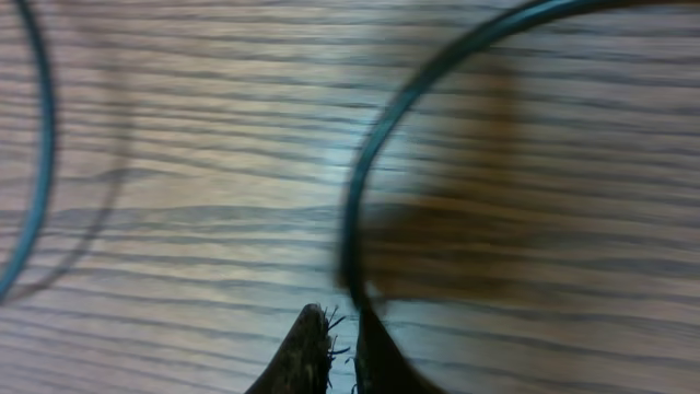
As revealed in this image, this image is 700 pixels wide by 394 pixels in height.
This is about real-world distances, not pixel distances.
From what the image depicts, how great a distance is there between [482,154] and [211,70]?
79mm

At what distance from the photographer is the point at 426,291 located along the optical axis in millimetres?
104

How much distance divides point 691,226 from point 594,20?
2.13 inches

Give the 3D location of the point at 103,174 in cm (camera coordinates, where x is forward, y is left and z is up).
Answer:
(12.1, 8.4, 0.7)

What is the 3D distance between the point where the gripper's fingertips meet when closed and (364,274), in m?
0.02

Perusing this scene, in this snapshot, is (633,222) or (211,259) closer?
(633,222)

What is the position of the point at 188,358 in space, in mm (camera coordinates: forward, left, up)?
(133, 60, -62)

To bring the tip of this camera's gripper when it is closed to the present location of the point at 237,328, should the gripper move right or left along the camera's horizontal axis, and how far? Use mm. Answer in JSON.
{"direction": "left", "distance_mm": 38}

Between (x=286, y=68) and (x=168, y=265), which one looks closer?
(x=286, y=68)

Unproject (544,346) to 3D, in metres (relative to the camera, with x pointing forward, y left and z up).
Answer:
(0.100, -0.056, -0.043)

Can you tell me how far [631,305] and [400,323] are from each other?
0.200 feet

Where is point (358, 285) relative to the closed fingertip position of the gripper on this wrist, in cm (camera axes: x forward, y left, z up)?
(1.4, -0.4, 0.7)

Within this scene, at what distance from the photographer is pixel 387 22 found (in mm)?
88

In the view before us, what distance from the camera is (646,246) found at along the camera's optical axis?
3.43 inches

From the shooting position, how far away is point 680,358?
3.62 inches

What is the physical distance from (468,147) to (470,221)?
20 millimetres

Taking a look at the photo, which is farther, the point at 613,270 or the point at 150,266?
the point at 150,266

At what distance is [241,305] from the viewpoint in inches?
4.77

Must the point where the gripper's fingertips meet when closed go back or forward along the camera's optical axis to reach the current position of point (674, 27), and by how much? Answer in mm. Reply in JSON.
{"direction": "back", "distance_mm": 19}

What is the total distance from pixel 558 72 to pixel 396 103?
3.8cm

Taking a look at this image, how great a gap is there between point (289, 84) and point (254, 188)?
0.03 m

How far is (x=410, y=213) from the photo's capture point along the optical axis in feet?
0.33

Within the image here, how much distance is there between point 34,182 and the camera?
0.13 metres

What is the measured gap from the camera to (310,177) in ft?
0.34

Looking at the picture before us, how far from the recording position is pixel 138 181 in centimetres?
11.8
